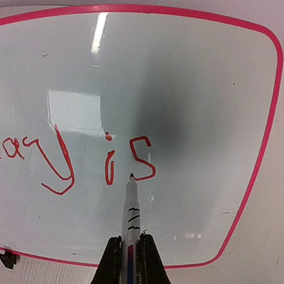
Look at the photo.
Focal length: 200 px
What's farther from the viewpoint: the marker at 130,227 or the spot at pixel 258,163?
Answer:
The spot at pixel 258,163
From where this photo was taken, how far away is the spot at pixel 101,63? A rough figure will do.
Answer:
14 centimeters
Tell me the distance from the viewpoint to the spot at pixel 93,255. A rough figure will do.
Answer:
22 centimeters
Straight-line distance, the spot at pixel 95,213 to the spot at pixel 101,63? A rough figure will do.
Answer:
14 centimeters
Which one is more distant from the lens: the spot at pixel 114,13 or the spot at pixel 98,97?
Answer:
The spot at pixel 98,97
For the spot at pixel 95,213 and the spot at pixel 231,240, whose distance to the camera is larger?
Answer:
The spot at pixel 231,240
